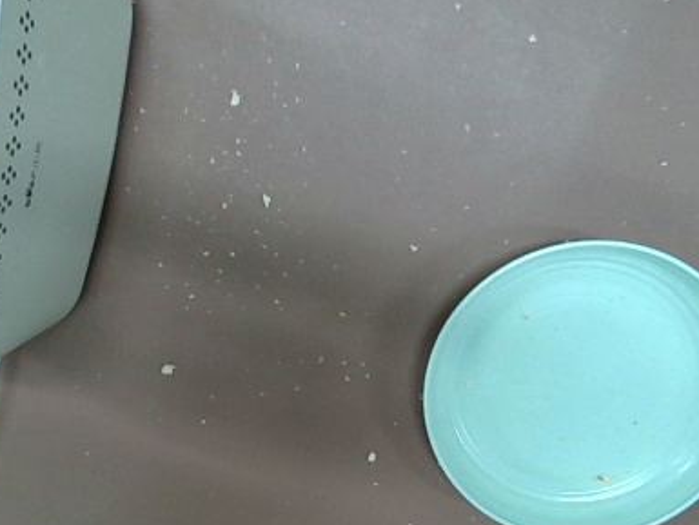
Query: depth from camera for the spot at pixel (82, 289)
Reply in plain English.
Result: Estimated at 46.1 cm.
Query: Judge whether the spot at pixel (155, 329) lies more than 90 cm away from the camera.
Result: No.
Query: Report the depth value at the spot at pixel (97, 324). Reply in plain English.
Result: Maybe 46.6 cm.
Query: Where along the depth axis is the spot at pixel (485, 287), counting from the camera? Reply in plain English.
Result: Around 44.0 cm.
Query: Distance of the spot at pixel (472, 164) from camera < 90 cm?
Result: Yes.
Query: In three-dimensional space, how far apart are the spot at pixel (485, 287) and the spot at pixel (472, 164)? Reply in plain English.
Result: Just about 7.6 cm.
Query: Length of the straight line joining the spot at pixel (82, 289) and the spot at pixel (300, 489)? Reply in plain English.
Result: 20.3 cm
